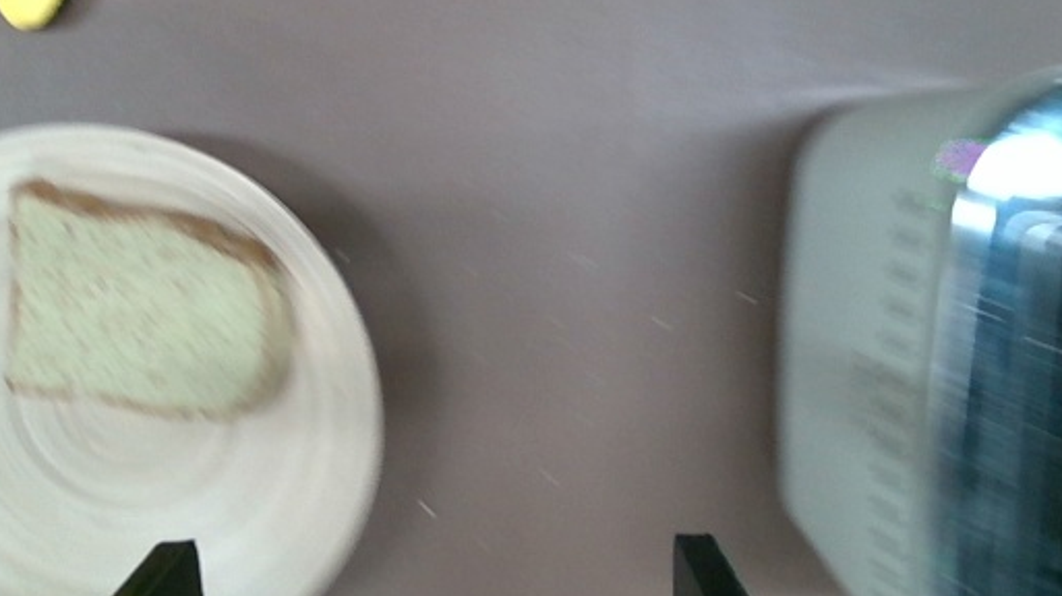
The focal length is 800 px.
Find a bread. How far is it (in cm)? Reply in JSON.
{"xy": [152, 309], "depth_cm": 42.6}
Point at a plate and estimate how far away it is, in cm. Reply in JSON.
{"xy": [5, 505], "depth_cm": 45.1}
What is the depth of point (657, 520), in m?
0.456
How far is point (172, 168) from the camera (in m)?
0.410
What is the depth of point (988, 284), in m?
0.260
